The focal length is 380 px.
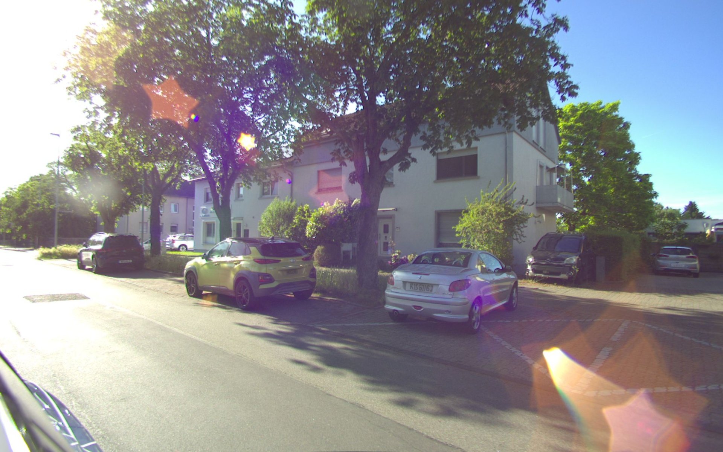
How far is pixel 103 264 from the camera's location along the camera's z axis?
15.5 metres

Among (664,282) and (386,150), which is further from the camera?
(664,282)

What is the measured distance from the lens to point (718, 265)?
21192 mm

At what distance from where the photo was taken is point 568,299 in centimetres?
953

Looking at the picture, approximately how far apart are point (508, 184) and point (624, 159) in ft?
51.9

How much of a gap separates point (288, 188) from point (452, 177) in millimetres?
11456

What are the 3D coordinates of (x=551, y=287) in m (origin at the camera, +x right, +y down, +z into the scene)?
(6.19, 1.91, 11.85)

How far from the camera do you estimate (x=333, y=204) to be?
20.5 metres

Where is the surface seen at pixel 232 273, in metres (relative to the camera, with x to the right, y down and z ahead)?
(-2.79, 1.08, 8.52)

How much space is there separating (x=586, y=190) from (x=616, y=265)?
1458 centimetres

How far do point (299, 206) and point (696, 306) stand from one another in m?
19.5

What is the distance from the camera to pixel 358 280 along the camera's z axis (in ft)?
31.7

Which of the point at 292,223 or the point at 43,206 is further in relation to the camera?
the point at 43,206

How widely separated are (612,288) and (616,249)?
8.14ft

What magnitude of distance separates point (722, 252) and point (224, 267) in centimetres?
2669

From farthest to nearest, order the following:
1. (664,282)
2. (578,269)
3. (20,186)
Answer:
(20,186)
(664,282)
(578,269)

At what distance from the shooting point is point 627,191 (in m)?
29.6

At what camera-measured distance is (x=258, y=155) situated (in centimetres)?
1725

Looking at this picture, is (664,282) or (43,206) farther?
(43,206)

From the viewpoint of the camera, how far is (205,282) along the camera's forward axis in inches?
371

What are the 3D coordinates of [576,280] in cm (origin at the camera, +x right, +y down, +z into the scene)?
(725, 177, 1234)

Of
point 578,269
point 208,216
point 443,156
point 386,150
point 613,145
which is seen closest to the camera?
point 386,150

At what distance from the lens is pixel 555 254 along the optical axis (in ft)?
42.1
